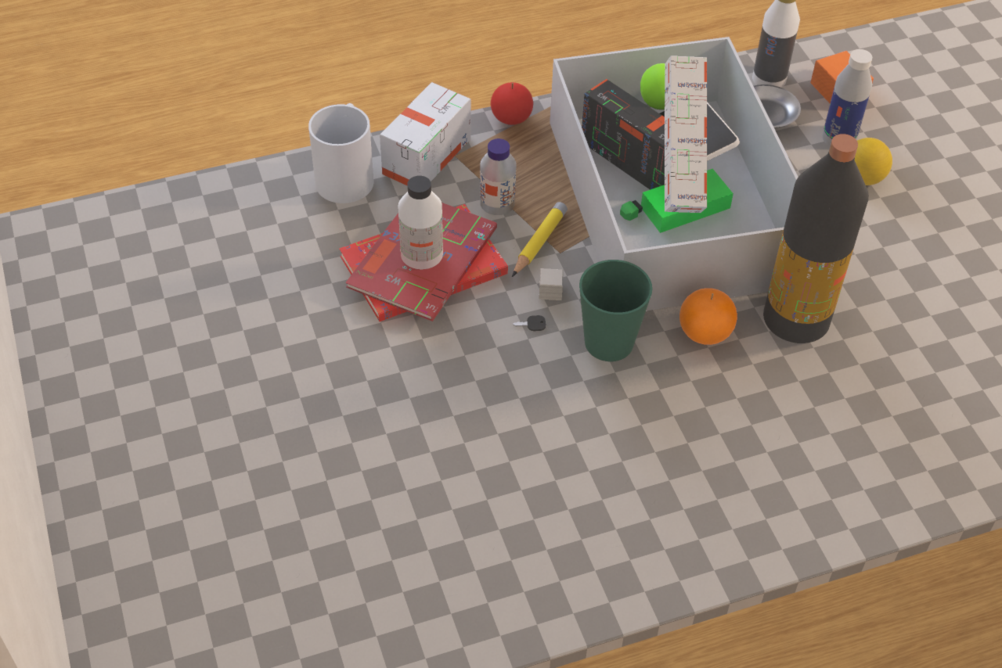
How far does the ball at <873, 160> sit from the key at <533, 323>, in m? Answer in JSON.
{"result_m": 0.54}

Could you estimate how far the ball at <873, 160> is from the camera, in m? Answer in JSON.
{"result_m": 1.98}

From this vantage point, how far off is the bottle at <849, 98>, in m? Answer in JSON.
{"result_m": 2.01}

